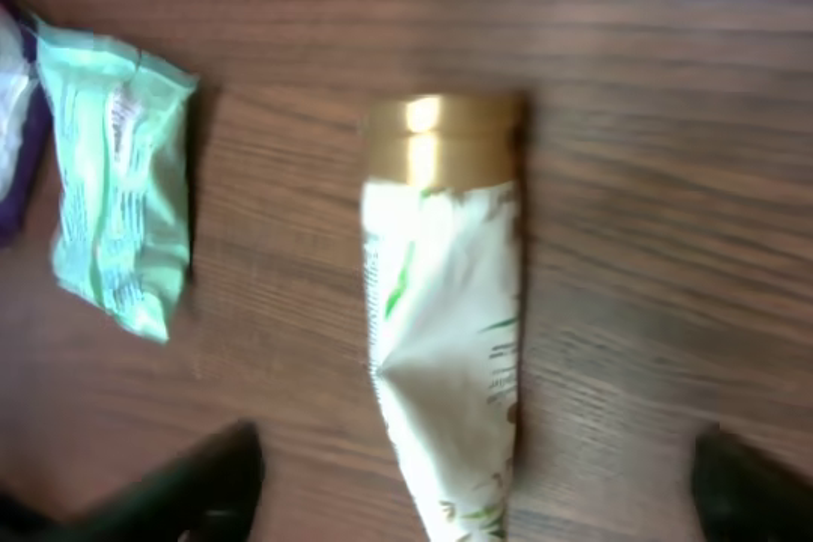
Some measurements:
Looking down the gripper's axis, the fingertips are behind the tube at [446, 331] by 7.6 cm.
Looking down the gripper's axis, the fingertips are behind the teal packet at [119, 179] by 12.3 cm.
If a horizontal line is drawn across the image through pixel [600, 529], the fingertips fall above it.
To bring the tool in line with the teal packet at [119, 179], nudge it left.
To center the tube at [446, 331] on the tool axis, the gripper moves 1.0 cm to the left and 2.1 cm down.
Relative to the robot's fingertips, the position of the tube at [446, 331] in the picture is higher.
